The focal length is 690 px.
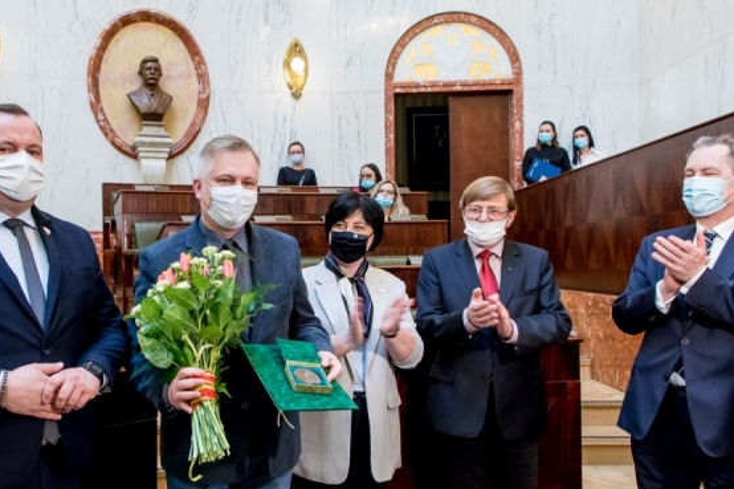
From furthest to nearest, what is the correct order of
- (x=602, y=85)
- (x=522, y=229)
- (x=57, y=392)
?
(x=602, y=85), (x=522, y=229), (x=57, y=392)

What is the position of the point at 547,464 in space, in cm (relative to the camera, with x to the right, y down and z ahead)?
(60, 73, 232)

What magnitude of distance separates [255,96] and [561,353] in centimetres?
619

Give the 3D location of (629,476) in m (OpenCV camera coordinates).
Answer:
(1.18, 1.04, 3.14)

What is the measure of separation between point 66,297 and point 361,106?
267 inches

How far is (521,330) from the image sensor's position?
1919mm

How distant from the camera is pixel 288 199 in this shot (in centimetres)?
606

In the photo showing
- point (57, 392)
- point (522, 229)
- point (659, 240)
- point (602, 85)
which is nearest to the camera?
point (57, 392)

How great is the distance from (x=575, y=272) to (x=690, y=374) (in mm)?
3554

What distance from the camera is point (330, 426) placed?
1.80 m

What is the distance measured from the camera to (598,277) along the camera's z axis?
491 cm

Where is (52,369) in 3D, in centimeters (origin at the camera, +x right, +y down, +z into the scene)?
(-61, 24, 131)

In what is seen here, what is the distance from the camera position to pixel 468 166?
799 centimetres

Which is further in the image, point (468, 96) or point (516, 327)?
point (468, 96)

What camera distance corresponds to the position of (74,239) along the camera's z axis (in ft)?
5.04

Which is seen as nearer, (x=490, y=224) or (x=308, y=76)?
(x=490, y=224)

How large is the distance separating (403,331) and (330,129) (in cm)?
638

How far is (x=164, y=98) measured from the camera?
734cm

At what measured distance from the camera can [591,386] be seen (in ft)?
13.6

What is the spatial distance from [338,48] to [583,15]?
106 inches

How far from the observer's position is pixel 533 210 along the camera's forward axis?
620 centimetres

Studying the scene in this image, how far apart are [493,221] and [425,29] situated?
6285mm

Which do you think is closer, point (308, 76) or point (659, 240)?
point (659, 240)
